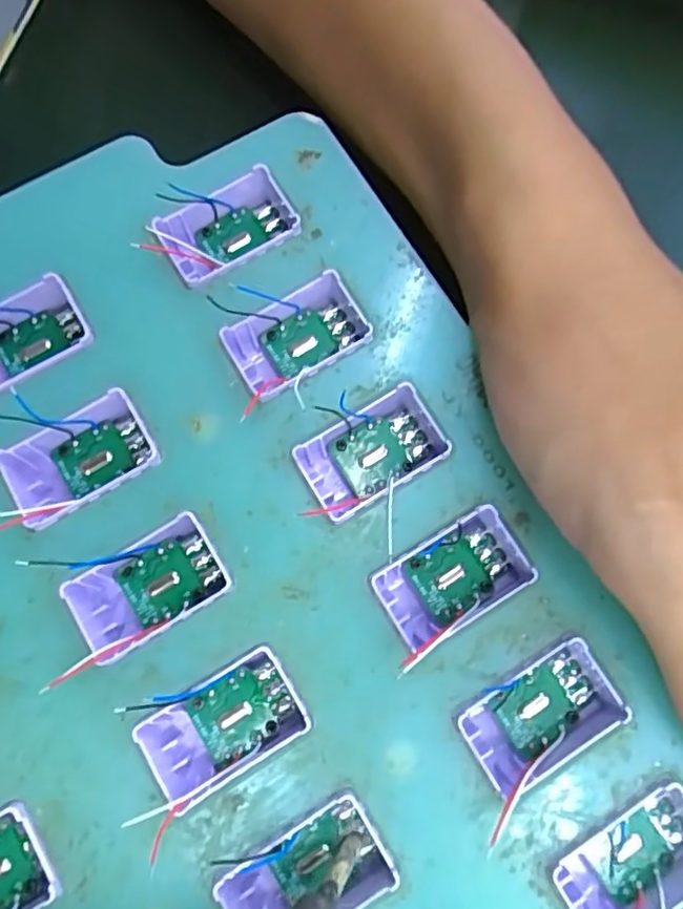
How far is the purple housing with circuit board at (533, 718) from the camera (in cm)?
12.8
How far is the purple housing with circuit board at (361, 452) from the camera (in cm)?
13.9
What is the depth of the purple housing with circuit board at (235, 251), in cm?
14.9
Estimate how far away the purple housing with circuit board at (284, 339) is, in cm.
14.4
